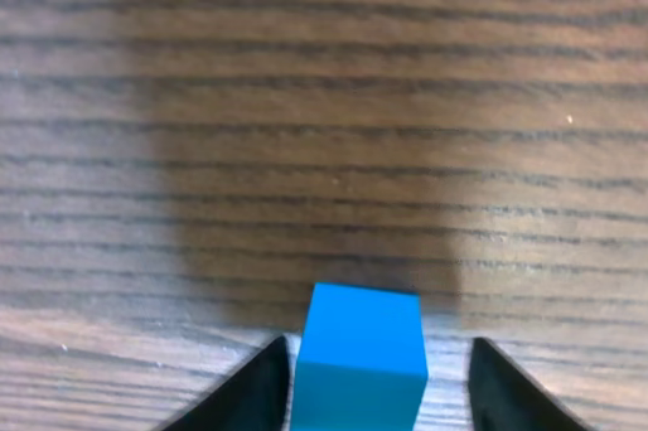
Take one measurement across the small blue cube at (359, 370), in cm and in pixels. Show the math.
Actual size ~ 2.6 cm
Edge pixels: (296, 363), (426, 379)
Size in the image = sqrt((426 - 296)**2 + (379 - 363)**2) = 131 px
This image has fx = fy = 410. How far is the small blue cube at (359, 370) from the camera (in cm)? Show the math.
Depth = focal length * actual size / size in the image = 410 * 2.6 / 131 = 8.1 cm
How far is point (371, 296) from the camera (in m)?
0.10
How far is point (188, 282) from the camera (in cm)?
10.8
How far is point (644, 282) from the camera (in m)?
0.11
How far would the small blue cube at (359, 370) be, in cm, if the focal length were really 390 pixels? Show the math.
Depth = focal length * actual size / size in the image = 390 * 2.6 / 131 = 7.7 cm
